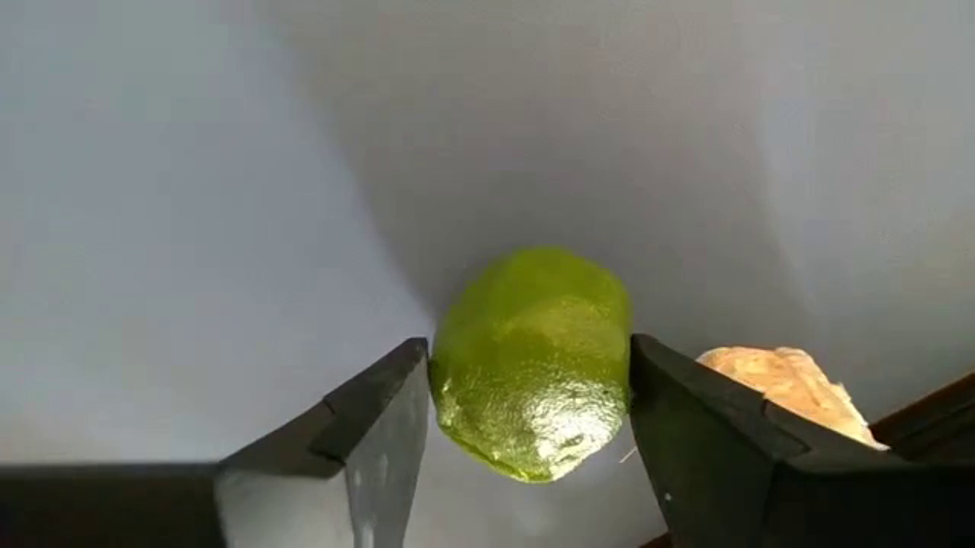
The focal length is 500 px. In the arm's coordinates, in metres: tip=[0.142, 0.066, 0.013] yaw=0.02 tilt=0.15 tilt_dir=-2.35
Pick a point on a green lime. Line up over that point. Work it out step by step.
Green lime: pixel (533, 366)
Spot straight below the gripper: (534, 360)
Offset right in the picture ~ -0.001 m
Offset up in the picture ~ 0.007 m
Picture right, in the arm's axes = (cos(yaw), sin(yaw)) = (cos(0.02), sin(0.02)) = (1.000, 0.020)
Picture up, in the arm's axes = (-sin(yaw), cos(yaw)) = (-0.020, 1.000)
Move = offset right * picture right + offset up * picture up = -0.001 * (1.000, 0.020) + 0.007 * (-0.020, 1.000) = (-0.001, 0.007) m
Target = tip + move = (0.142, 0.066) + (-0.001, 0.007) = (0.141, 0.073) m
Distance to move = sqrt((-0.001)**2 + 0.007**2) = 0.007 m
Lined up already (within 0.02 m)? 0.007 < 0.02, so yes
